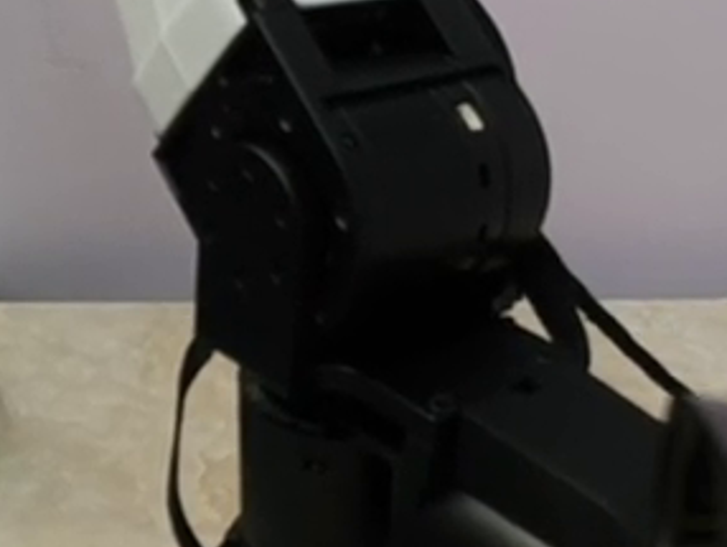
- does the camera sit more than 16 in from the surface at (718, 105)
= yep
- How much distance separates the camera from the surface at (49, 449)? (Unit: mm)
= 650
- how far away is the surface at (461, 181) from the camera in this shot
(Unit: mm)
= 289
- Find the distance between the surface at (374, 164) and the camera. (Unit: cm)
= 27.2
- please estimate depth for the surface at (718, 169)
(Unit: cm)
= 89.0
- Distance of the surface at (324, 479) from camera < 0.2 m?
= nope
